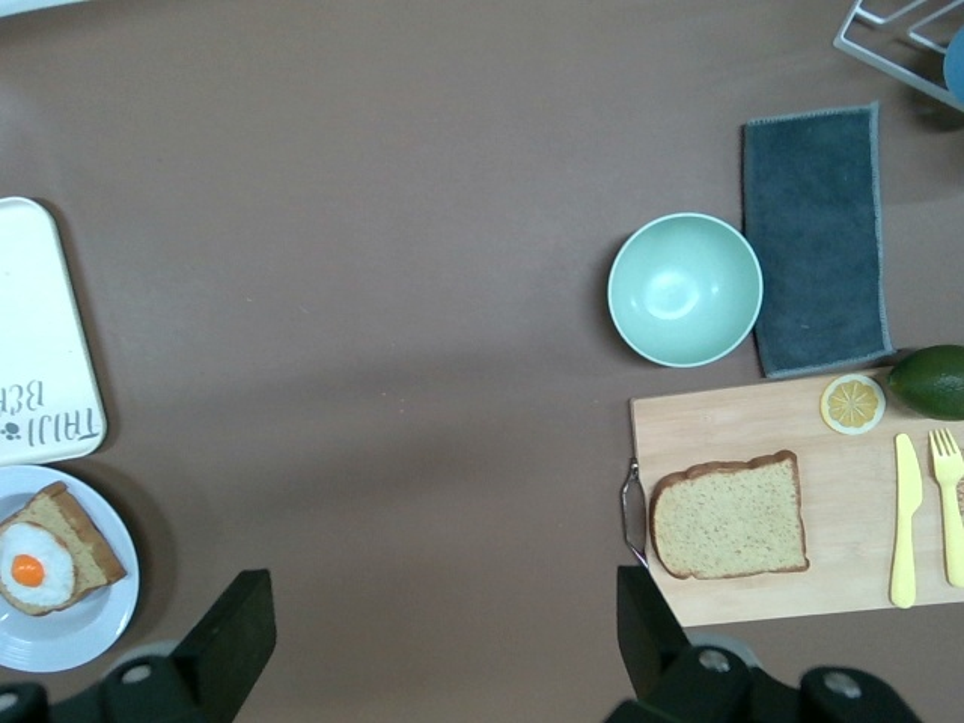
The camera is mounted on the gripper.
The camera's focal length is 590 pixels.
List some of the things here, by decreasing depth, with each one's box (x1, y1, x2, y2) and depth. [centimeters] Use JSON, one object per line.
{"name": "white tray", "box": [0, 197, 105, 465], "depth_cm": 59.8}
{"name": "white plate", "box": [0, 465, 139, 672], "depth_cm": 59.5}
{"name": "fried egg", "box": [0, 523, 75, 607], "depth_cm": 57.1}
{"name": "yellow knife", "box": [890, 434, 922, 609], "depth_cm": 56.2}
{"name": "bread slice", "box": [0, 482, 127, 616], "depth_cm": 56.0}
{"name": "wooden cutting board", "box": [631, 374, 964, 627], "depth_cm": 55.9}
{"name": "bread slice", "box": [651, 450, 809, 580], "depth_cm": 55.3}
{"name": "lemon half", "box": [821, 374, 886, 435], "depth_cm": 54.7}
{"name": "mint green bowl", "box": [607, 212, 762, 368], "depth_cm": 54.6}
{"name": "blue cloth", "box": [743, 104, 893, 378], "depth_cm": 53.8}
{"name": "white dish rack", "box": [833, 0, 964, 111], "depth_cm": 52.2}
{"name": "green avocado", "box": [887, 345, 964, 420], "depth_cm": 49.1}

